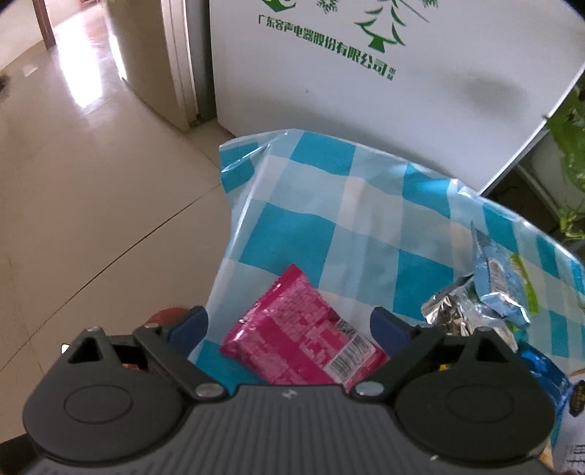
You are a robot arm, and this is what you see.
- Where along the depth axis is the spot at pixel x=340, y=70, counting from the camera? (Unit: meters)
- That's 0.278 meters.
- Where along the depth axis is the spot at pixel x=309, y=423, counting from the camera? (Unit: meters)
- That's 0.049 meters.
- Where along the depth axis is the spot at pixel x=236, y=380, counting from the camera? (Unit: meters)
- That's 0.143 meters.
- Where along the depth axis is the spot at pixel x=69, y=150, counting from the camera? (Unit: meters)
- That's 0.575 meters.
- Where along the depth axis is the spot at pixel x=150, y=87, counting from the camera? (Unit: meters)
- That's 0.555 meters.
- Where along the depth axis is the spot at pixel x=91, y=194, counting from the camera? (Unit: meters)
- That's 0.514 meters.
